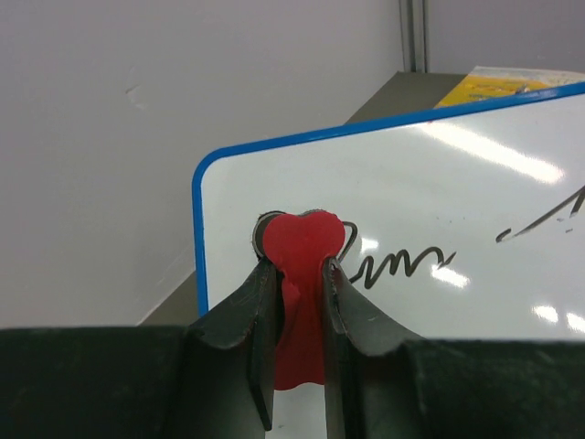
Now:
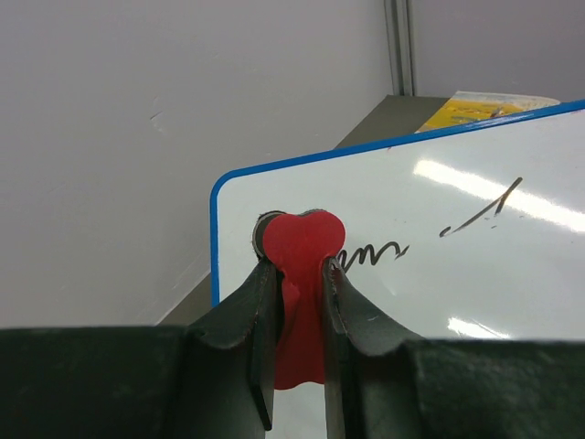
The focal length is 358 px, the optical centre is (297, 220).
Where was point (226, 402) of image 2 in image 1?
on the gripper
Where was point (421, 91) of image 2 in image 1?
[434, 68]
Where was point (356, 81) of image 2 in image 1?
[364, 55]
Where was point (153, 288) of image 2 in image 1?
[134, 285]
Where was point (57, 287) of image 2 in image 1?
[17, 288]
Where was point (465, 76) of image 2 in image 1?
[485, 50]
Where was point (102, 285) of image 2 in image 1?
[74, 284]
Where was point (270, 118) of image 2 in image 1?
[266, 95]
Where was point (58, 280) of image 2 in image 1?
[19, 279]
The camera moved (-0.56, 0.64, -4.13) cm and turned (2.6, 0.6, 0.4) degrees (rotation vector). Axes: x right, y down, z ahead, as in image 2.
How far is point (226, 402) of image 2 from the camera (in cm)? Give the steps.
In image 1: it moves with the camera, so can't triangulate
Depth by eye ≈ 5.7 cm
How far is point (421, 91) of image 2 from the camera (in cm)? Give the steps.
In image 1: (434, 68)
Lens distortion: small
With the camera's turn undone = (434, 68) rotated by (-2.6, -0.6, -0.4) degrees = (426, 86)
Parallax in x = 426 - 421 = 5 px, too small to triangulate
Depth by eye ≈ 61.9 cm
